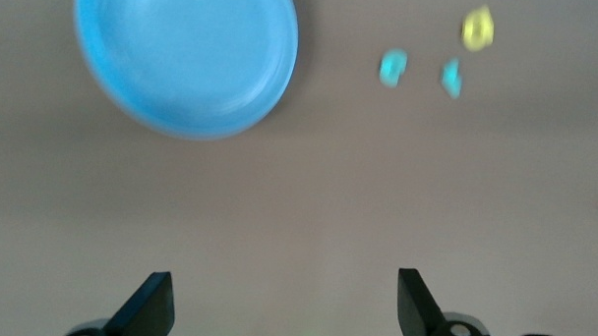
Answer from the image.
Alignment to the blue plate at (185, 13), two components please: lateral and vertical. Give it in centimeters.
Shift it 10.7 cm left and 15.8 cm up.
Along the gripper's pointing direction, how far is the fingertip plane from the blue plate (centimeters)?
Looks like 20.1 cm.
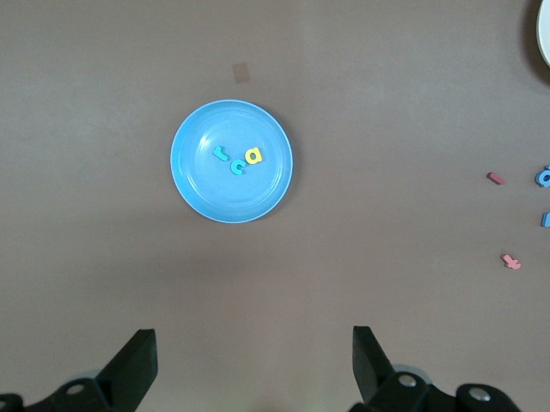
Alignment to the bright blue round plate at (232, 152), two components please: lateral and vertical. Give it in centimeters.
Shift it 6.5 cm left and 12.3 cm up.
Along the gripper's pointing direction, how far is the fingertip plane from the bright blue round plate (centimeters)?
Looks like 39.8 cm.
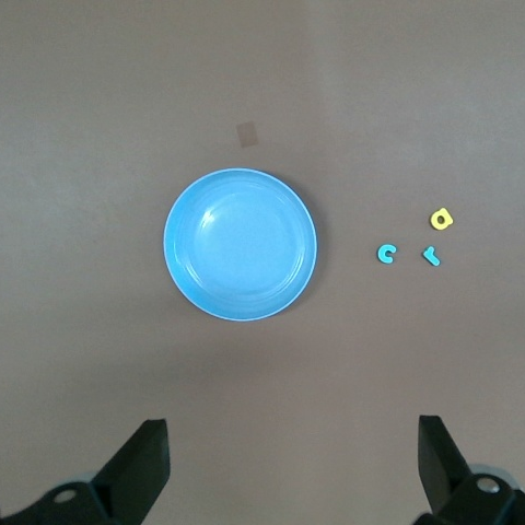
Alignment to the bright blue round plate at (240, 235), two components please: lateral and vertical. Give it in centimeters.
Shift it 10.0 cm left and 6.9 cm up.
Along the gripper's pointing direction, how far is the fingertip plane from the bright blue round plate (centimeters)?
Looks like 40.6 cm.
